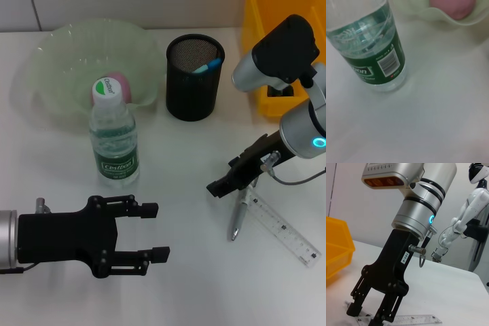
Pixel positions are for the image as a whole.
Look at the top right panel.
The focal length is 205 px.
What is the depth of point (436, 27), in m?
0.290
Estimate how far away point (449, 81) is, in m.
0.249
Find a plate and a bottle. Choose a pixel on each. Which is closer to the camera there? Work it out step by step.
Plate: at (440, 17), depth ≈ 25.7 cm
Bottle: at (374, 51), depth ≈ 17.9 cm
Compare the depths: 17.9 < 25.7
Closer to the camera: bottle
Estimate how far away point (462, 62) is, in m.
0.259
